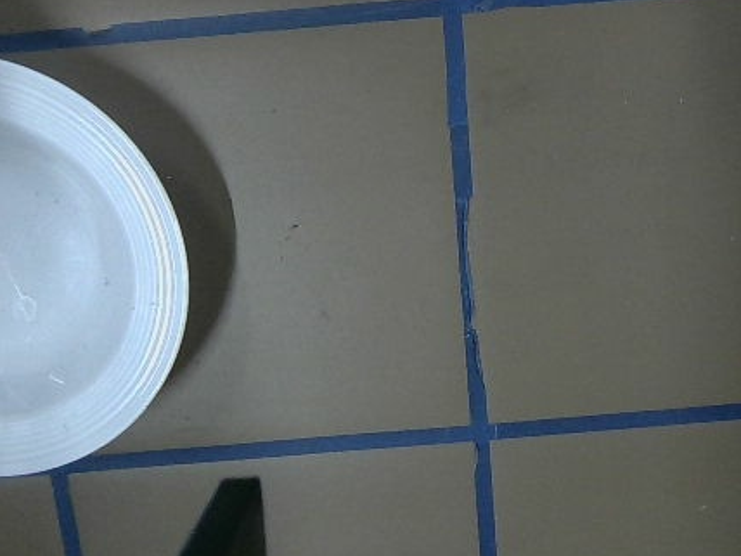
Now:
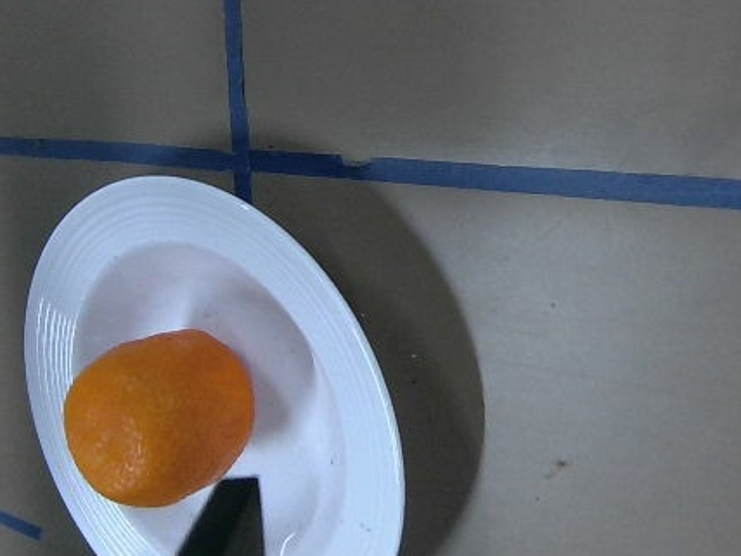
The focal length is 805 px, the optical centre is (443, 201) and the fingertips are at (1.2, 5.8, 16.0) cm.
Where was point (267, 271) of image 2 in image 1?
[40, 117]
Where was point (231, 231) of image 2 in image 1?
out of view
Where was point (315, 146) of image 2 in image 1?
[57, 23]
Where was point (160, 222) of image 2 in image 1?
out of view
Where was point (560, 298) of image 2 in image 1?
[277, 105]
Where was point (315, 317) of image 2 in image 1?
[91, 147]
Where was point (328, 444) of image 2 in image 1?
[99, 269]
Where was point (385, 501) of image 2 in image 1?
[171, 279]
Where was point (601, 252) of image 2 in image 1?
[301, 66]
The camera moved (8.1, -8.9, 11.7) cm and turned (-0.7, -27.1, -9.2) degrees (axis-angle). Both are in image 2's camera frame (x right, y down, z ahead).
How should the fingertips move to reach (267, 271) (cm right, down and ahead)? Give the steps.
Same point in image 1: (40, 117)
Lens distortion: small
Without the rotation = (40, 117) rotated by (0.7, 27.1, 9.2) degrees = (465, 88)
Parallax in x = 465 - 267 = 198 px
Pixels from centre = 465 - 443 = 22 px
Depth = (focal length * move right - pixels from centre * move ahead) / parallax = (805 * 8.1 - 22 * 11.7) / 198 = (6520.5 - 257.4) / 198 = 6263.1 / 198 = 31.6 cm
Right of the camera = (x - centre x) * depth / focal length = (267 - 443) * 31.6 / 805 = -6.9 cm
Down from the camera = (y - centre y) * depth / focal length = (271 - 201) * 31.6 / 805 = 2.7 cm
Offset = (right, down, depth) - fingertips = (-6.9, 2.7, 31.6) - (1.2, 5.8, 16.0) = (-8.1, -3.1, 15.6) cm
Would closing now pinch that exact spot? no
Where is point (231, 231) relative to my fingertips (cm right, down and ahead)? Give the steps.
Same point in image 1: out of view, so can't triangulate
Depth by eye ≈ 32.3 cm
Right of the camera = (x - centre x) * depth / focal length = (231 - 443) * 32.3 / 805 = -8.5 cm
Down from the camera = (y - centre y) * depth / focal length = (231 - 201) * 32.3 / 805 = 1.2 cm
Offset = (right, down, depth) - fingertips = (-8.5, 1.2, 32.3) - (1.2, 5.8, 16.0) = (-9.7, -4.6, 16.3) cm
Would closing now pinch that exact spot? no
